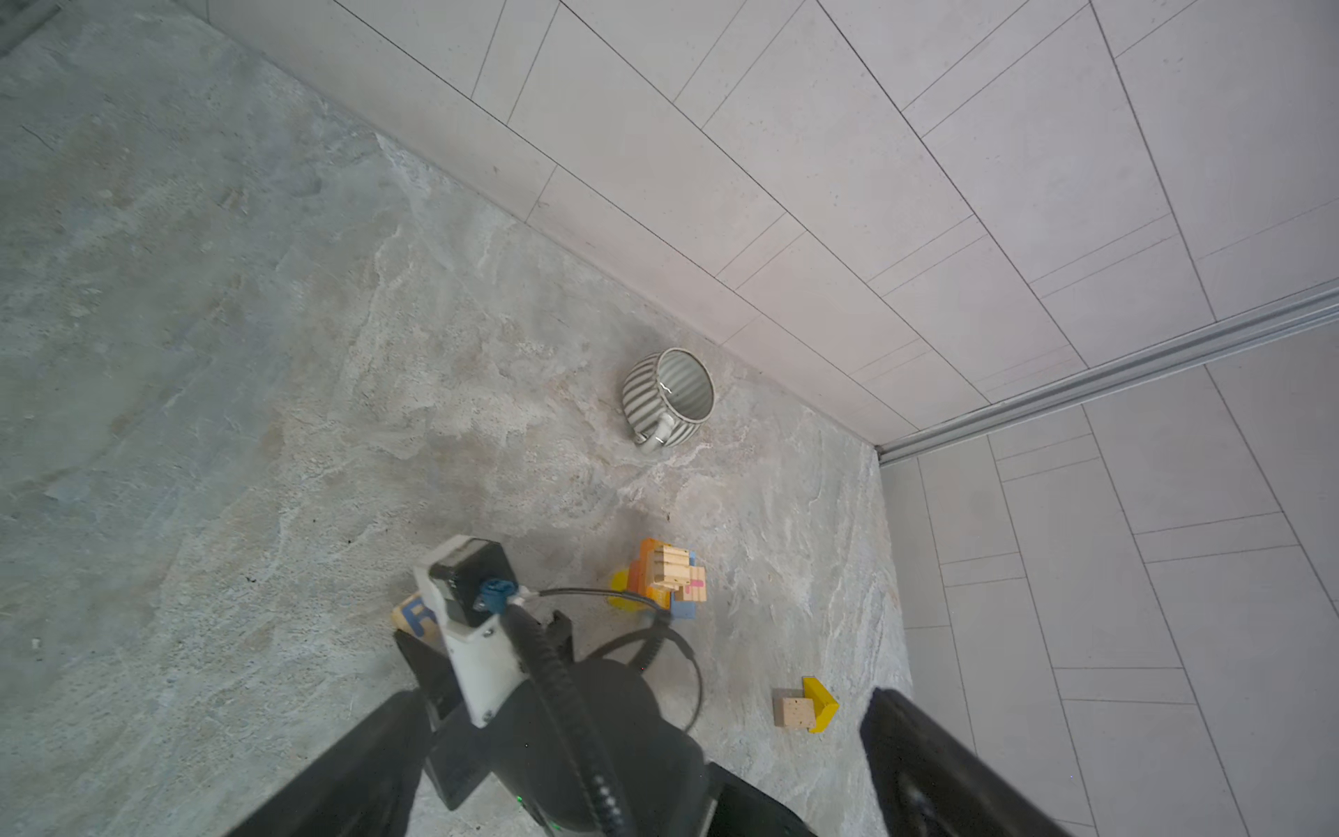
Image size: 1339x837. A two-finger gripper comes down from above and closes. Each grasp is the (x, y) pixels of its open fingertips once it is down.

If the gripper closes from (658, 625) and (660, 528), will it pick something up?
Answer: Yes

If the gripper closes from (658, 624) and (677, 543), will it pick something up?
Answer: Yes

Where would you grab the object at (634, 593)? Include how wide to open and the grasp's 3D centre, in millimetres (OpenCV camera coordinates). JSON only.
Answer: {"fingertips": [[659, 625], [677, 543]], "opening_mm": 77, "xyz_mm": [20, 120, 444]}

